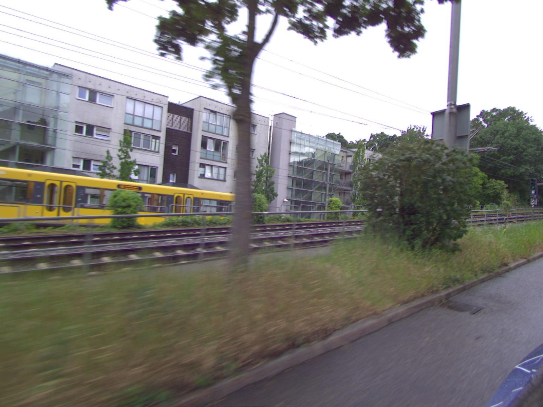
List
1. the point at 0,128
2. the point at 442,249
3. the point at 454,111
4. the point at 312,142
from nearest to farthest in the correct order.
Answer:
the point at 442,249 < the point at 454,111 < the point at 0,128 < the point at 312,142

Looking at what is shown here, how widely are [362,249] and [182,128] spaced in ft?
107

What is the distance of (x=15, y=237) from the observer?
31.9 ft

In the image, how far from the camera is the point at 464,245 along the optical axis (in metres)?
7.80

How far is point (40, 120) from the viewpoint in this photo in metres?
26.4

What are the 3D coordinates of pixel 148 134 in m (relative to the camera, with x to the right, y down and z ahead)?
(-11.13, -6.02, 29.94)

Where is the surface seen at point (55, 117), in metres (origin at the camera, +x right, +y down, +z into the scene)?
(-16.33, -6.24, 24.69)

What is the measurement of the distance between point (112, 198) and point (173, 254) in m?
6.87

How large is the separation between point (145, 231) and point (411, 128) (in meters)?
75.3

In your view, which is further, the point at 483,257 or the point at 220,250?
the point at 220,250

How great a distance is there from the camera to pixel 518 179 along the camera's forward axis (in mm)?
62602

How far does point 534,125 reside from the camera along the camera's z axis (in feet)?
207

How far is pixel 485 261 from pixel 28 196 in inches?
749

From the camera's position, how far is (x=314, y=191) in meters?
46.7

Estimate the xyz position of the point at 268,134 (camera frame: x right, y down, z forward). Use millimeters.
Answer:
(-367, -7829, 39858)

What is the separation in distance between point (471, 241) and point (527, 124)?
70.3 meters

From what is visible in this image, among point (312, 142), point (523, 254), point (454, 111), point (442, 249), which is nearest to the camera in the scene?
point (442, 249)

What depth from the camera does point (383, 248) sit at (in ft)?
19.8

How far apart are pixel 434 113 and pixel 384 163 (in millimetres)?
3349

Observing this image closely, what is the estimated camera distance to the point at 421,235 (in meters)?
6.63

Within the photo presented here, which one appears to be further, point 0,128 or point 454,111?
point 0,128

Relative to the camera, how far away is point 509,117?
77577 millimetres

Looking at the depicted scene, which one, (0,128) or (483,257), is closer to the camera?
(483,257)
